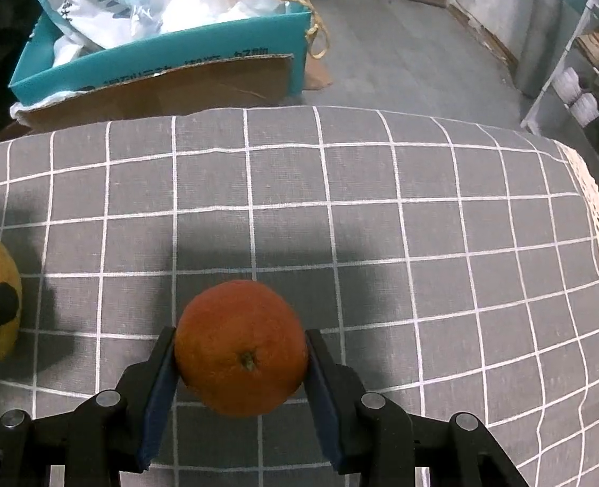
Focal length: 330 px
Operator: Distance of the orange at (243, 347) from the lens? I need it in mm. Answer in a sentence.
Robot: From the lens, the orange at (243, 347) is about 84 millimetres away.
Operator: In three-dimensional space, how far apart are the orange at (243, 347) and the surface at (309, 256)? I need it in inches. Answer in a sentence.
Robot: The straight-line distance between the orange at (243, 347) and the surface at (309, 256) is 3.4 inches.
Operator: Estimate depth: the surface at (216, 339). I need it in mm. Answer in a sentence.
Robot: In camera coordinates, the surface at (216, 339) has a depth of 84 millimetres.
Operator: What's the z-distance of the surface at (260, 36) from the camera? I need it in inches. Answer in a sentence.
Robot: The distance between the lens and the surface at (260, 36) is 11.7 inches.
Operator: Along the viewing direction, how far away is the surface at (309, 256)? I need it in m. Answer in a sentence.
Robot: Relative to the camera, the surface at (309, 256) sits at a depth of 0.164 metres.
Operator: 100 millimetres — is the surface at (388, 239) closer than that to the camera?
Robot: no
